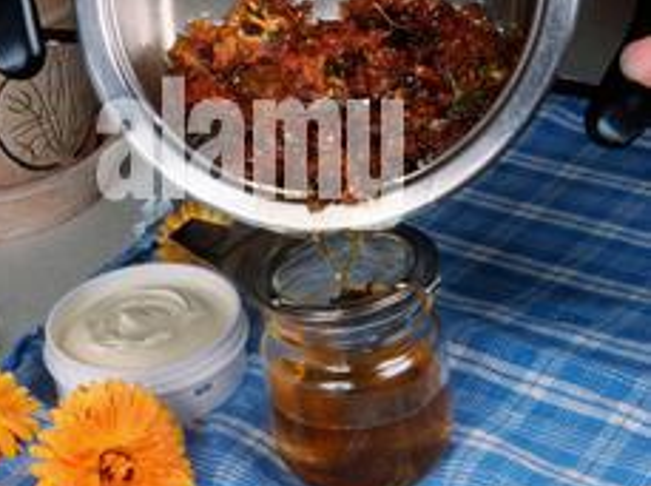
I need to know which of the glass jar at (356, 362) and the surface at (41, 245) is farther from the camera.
The surface at (41, 245)
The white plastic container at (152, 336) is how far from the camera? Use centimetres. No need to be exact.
Roughly 113 centimetres
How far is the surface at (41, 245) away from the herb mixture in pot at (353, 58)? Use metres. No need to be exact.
Roughly 0.26 metres
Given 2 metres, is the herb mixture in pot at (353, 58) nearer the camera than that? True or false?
True
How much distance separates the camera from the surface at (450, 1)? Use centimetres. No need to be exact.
Roughly 110 centimetres
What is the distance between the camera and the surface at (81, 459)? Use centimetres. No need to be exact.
Roughly 104 centimetres
